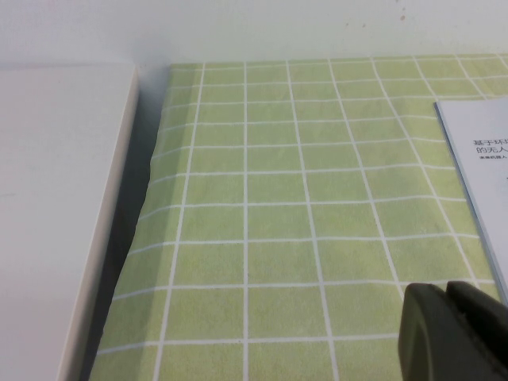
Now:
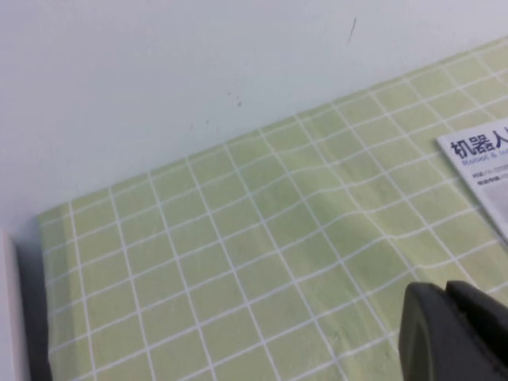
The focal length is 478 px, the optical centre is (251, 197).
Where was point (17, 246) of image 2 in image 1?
[140, 92]
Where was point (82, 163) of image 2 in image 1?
[233, 21]
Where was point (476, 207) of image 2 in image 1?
out of view
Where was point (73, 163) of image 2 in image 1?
[224, 17]
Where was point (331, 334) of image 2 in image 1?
[452, 217]
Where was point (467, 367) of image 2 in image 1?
on the gripper
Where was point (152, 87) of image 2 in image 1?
out of view
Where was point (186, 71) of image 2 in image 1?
out of view
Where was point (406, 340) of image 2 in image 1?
on the gripper
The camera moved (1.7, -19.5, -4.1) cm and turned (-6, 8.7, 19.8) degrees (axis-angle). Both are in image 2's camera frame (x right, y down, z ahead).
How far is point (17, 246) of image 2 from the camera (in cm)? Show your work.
Same point in image 1: (140, 92)
Lens distortion: small
With the camera's turn undone = (140, 92) rotated by (6, -8.7, -19.8) degrees = (16, 93)
Shift in y = 93 − 246 = -153 px
Pixels from centre = 93 − 197 = -104 px
Depth = (focal length × move down − pixels from centre × move ahead) / shift = (478 × (-19.5) − (-104) × (-4.1)) / (-153) = (-9321 − 426.4) / (-153) = -9747.4 / (-153) = 63.7 cm
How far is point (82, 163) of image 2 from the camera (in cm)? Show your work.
Same point in image 1: (233, 21)
Lens distortion: small
With the camera's turn undone = (233, 21) rotated by (6, -8.7, -19.8) degrees = (86, -12)
Shift in y = -12 − 163 = -175 px
Pixels from centre = -12 − 197 = -209 px
Depth = (focal length × move down − pixels from centre × move ahead) / shift = (478 × (-19.5) − (-209) × (-4.1)) / (-175) = (-9321 − 856.9) / (-175) = -10177.9 / (-175) = 58.2 cm
